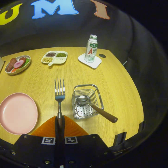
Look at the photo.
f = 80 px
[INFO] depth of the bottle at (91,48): 15.1 inches
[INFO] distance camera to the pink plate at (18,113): 7.6 inches
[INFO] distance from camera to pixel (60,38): 20.1 inches
